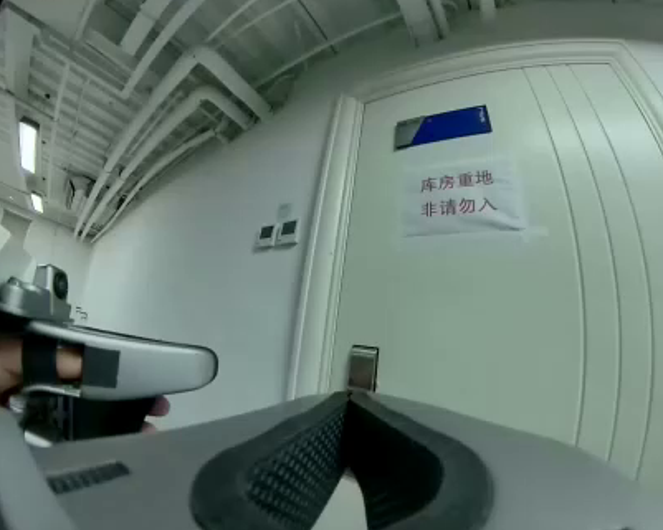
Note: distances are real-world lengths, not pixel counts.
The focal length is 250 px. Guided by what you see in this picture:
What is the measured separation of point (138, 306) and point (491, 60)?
7.577 ft

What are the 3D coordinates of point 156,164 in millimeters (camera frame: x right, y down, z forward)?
(-1448, -829, 1783)

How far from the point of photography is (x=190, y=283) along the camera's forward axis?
3.747 feet

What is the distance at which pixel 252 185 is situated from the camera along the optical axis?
1095mm

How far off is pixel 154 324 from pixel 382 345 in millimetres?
1358

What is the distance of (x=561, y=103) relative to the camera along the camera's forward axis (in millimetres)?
467

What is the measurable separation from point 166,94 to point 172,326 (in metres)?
1.225

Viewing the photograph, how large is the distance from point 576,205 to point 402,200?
434 mm

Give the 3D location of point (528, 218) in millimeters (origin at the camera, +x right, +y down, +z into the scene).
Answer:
(442, -109, 463)

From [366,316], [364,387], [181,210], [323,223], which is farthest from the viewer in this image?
[181,210]

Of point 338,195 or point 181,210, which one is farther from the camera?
point 181,210

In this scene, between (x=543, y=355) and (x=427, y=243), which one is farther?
(x=427, y=243)

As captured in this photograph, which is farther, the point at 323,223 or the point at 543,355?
the point at 323,223

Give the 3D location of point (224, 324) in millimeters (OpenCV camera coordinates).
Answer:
(-410, 223, 903)

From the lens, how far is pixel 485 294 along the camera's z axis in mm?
474

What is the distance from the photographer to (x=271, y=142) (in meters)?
1.138

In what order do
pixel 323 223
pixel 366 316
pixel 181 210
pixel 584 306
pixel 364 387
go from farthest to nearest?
pixel 181 210 → pixel 323 223 → pixel 366 316 → pixel 364 387 → pixel 584 306

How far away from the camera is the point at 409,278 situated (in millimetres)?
582

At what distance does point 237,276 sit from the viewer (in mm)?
942

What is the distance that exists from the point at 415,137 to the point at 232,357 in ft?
3.118

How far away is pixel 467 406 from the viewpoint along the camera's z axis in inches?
16.63

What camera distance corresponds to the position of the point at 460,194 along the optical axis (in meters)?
0.570

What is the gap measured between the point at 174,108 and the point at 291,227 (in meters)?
1.193
